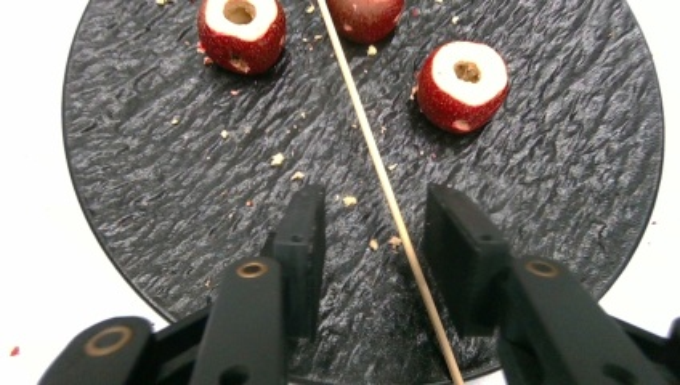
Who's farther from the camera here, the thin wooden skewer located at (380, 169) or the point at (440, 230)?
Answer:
the thin wooden skewer located at (380, 169)
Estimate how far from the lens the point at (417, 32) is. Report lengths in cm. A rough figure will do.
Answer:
approx. 14 cm
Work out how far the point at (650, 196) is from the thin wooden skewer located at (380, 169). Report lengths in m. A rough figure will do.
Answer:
approx. 0.09 m
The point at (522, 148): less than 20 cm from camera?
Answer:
yes
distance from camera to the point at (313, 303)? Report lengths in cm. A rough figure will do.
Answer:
approx. 8 cm
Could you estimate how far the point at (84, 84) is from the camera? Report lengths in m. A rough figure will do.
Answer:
approx. 0.12 m
